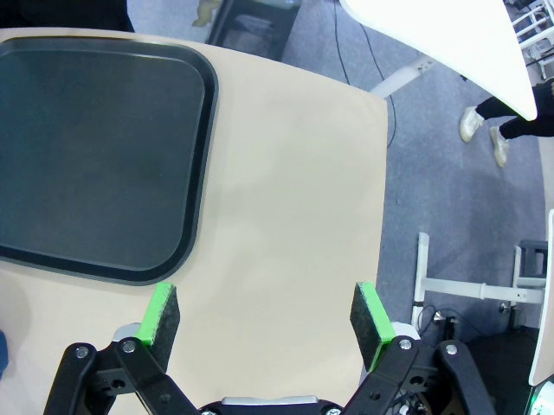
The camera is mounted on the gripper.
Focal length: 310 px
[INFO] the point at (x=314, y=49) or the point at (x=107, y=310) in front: The point at (x=107, y=310).
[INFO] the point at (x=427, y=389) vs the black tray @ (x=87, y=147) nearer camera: The point at (x=427, y=389).
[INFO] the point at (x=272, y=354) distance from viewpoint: 329 mm.
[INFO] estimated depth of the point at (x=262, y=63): 352 mm.
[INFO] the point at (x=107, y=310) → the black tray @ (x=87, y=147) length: 173 mm.
